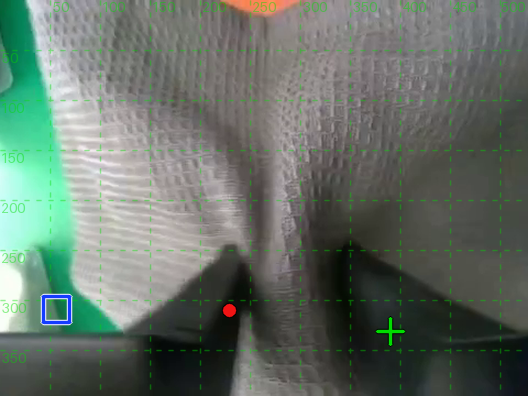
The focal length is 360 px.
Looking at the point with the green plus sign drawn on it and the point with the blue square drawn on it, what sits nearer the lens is the point with the green plus sign drawn on it.
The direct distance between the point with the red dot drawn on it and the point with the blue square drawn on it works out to 292mm.
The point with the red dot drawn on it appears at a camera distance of 73mm.
